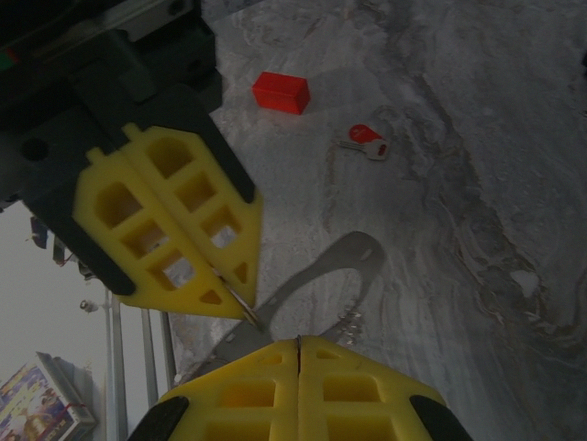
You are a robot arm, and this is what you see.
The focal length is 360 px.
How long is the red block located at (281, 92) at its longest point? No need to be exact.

68 millimetres

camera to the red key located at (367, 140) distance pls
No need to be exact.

372 millimetres

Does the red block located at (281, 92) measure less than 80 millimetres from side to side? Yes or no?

yes

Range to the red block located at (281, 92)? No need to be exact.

397 millimetres

